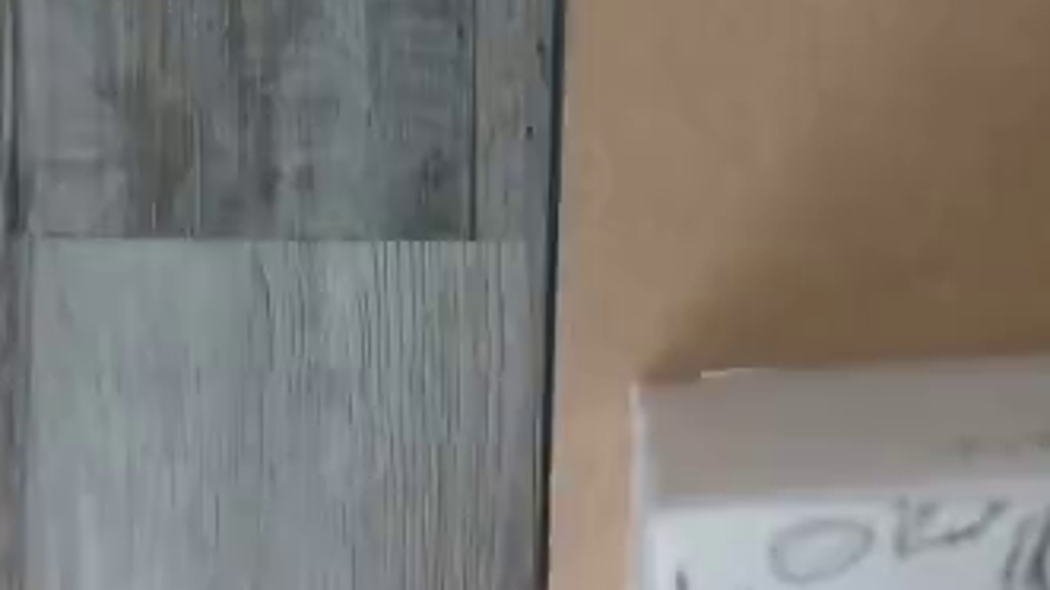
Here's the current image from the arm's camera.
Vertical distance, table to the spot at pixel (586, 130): 0.00 metres
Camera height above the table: 0.28 metres
